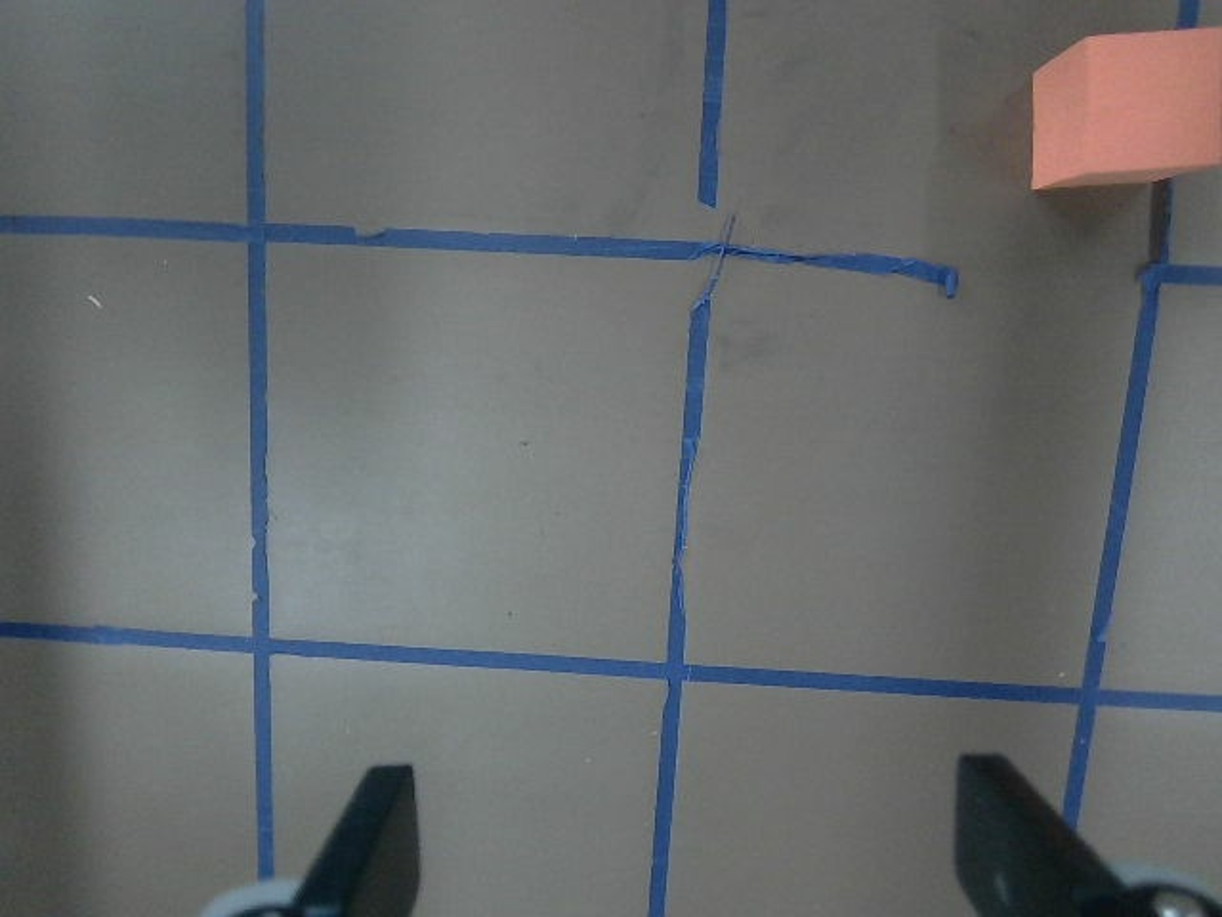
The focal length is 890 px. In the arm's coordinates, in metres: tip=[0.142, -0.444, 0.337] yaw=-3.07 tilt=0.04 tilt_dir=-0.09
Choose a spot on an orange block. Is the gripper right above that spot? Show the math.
Orange block: at (1127, 104)
Going straight down, the gripper lands at: (664, 497)
Gap right in the image ≈ 0.213 m
Gap up in the image ≈ 0.187 m
Image right, in the arm's axes = (cos(yaw), sin(yaw)) = (cos(-3.07), sin(-3.07)) = (-0.997, -0.072)
Image up, in the arm's axes = (-sin(yaw), cos(yaw)) = (0.072, -0.997)
Move = gap right × image right + gap up × image up = 0.213 × (-0.997, -0.072) + 0.187 × (0.072, -0.997) = (-0.199, -0.202) m
New position = tip + move = (0.142, -0.444) + (-0.199, -0.202) = (-0.057, -0.646) m
Distance to move = √((-0.199)² + (-0.202)²) = 0.284 m
Lined up (within 0.02 m)? 0.284 ≥ 0.02, so no
